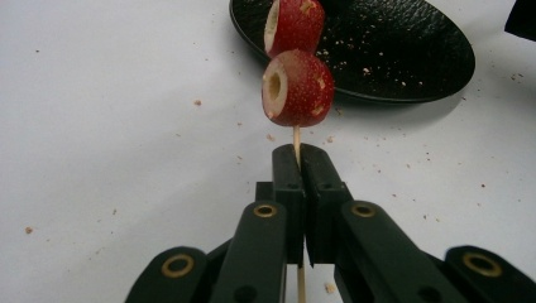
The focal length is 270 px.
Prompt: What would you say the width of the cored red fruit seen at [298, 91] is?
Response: around 1in

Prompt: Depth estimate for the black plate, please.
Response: around 9in

